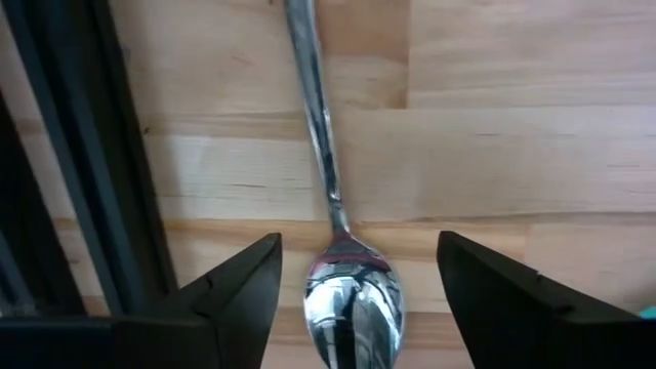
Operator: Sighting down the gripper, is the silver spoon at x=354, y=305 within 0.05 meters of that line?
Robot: yes
